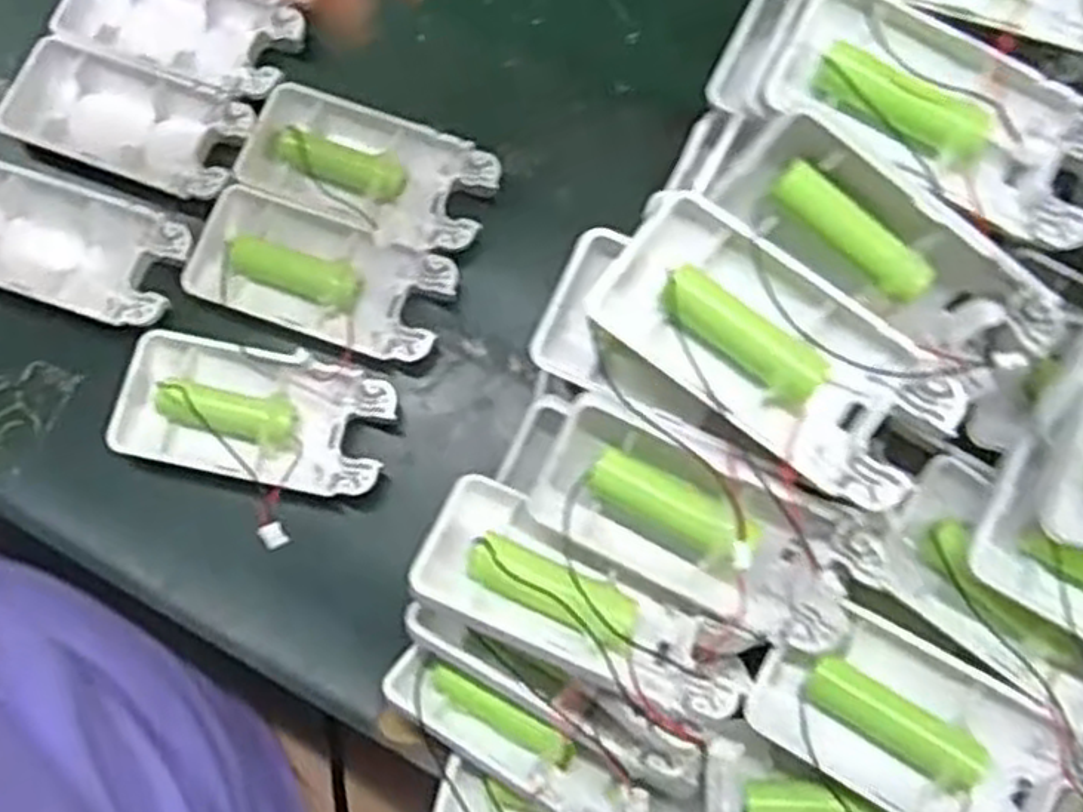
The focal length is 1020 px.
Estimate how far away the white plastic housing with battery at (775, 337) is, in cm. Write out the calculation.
Opposite edges: (609, 265), (907, 486)
Real span: about 9.8 cm
Span in the image = sqrt((907 - 609)^2 + (486 - 265)^2) = 371 px
Depth = focal length * real span / span in the image = 1020 * 9.8 / 371 = 26.9 cm
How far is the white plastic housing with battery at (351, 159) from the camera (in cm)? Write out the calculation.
Opposite edges: (248, 137), (479, 226)
Real span: about 9.4 cm
Span in the image = sqrt((479 - 248)^2 + (226 - 137)^2) = 248 px
Depth = focal length * real span / span in the image = 1020 * 9.4 / 248 = 38.7 cm
